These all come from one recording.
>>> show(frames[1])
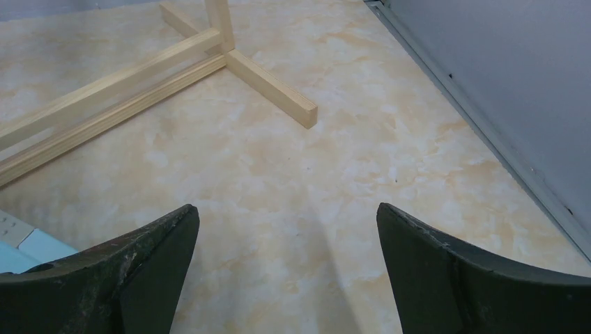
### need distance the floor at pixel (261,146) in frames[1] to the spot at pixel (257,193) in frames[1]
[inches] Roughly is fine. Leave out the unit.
2

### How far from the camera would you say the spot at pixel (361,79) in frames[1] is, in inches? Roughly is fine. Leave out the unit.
13

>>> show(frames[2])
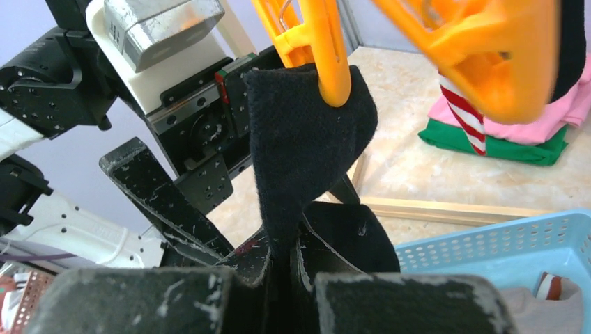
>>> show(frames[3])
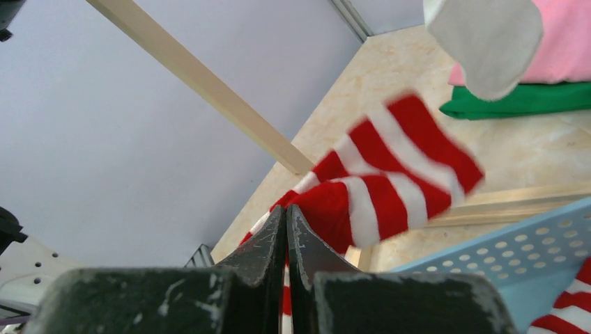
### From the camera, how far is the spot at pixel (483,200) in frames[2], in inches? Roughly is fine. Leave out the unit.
19

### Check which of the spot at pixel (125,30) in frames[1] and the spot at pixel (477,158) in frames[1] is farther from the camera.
spot at pixel (125,30) in frames[1]

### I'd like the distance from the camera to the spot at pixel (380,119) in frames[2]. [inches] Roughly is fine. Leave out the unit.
27

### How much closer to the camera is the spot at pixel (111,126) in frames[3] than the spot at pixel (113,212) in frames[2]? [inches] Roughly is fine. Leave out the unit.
5

